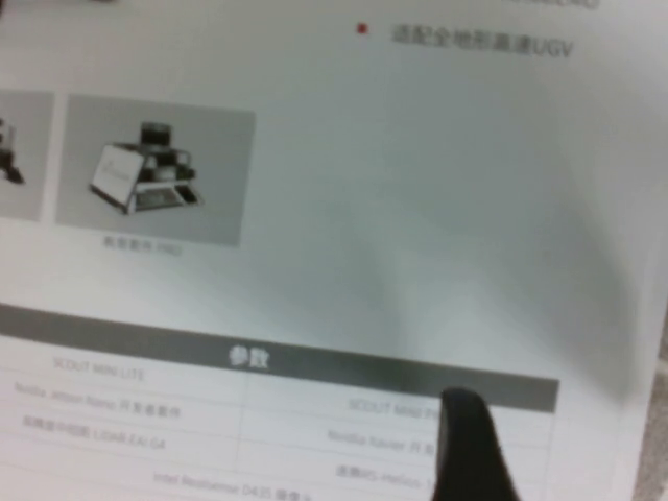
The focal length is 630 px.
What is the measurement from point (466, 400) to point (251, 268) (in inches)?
2.34

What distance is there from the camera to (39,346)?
0.515ft

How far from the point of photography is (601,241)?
13.1 centimetres

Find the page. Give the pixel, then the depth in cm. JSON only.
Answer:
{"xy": [416, 208], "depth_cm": 13.8}

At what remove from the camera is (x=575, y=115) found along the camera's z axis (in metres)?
0.131

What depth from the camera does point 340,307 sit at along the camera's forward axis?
142 mm

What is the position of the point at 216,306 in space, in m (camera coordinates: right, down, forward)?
(-0.027, 0.010, 0.148)

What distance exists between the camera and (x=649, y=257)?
13.0cm

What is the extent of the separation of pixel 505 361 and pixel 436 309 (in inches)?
0.71

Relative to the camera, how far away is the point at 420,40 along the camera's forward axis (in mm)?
136

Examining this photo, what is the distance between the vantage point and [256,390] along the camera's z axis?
147 millimetres

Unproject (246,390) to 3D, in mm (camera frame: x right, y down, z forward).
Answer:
(-20, 29, 147)

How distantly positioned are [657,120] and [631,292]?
35mm

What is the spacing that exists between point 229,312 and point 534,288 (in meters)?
0.068

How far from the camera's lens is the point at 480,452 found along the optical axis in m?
0.090
